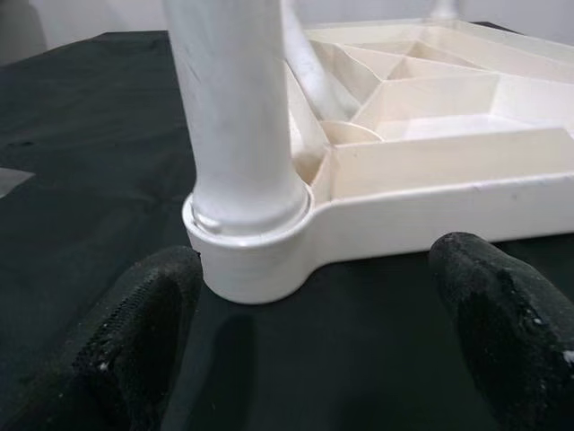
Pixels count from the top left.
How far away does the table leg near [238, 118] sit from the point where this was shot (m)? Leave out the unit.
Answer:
0.115
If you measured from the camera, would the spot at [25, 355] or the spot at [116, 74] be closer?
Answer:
spot at [25, 355]
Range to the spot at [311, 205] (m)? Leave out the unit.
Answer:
0.146
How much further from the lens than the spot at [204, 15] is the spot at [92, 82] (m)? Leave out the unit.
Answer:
0.355
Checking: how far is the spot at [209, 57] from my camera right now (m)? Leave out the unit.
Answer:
0.105
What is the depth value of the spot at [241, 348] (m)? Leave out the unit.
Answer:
0.138
